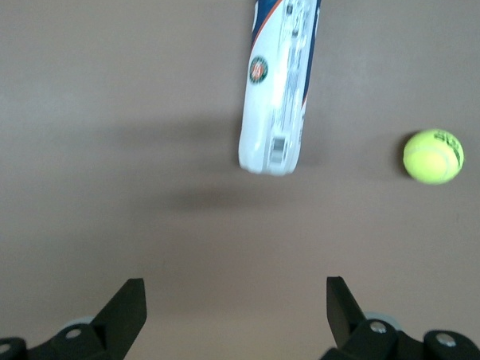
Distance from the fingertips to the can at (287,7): 28.4 centimeters.
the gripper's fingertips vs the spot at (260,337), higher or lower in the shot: Higher.
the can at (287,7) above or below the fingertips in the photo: Above.
